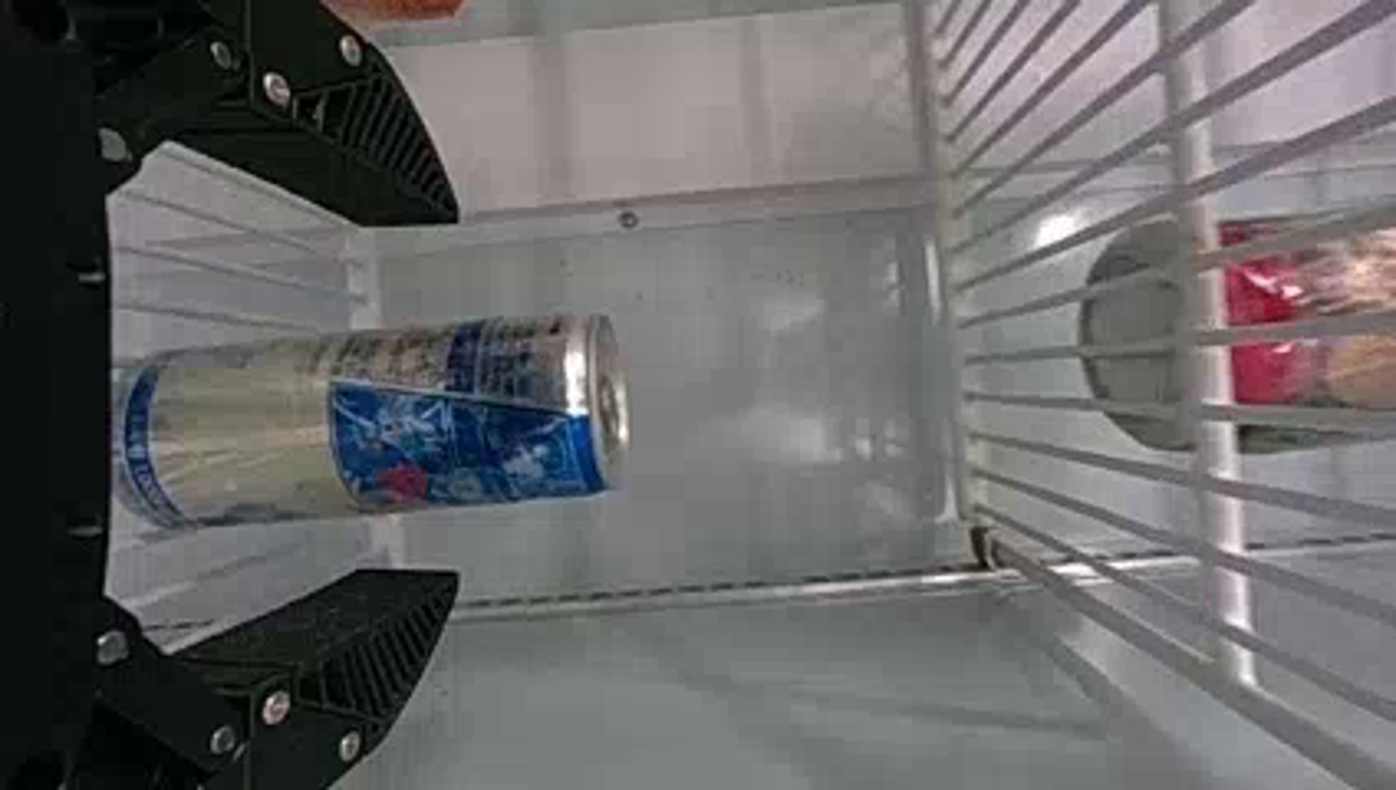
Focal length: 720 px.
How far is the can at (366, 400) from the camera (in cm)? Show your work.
Real span ≈ 4.8 cm
Edge pixels: (360, 335), (377, 512)
Span in the image = √((377 − 360)² + (512 − 335)²) = 178 px
Depth = focal length × real span / span in the image = 720 × 4.8 / 178 = 19.4 cm
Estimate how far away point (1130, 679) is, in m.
0.210
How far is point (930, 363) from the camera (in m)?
0.347
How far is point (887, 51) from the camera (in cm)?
33.8
